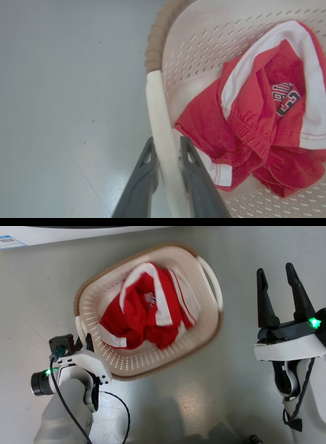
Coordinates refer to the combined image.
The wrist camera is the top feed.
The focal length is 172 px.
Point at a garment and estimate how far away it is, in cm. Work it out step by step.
Pixel: (257, 121)
Opposite edges: (230, 61), (315, 182)
Size in the image = √((315 − 230)² + (182 − 61)²) = 148 px
Actual size ≈ 17.0 cm
Distance = focal length × actual size ÷ size in the image = 172 × 17.0 ÷ 148 = 19.8 cm
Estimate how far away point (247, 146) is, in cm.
18.5
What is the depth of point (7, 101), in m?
0.24
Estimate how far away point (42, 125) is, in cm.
24.3
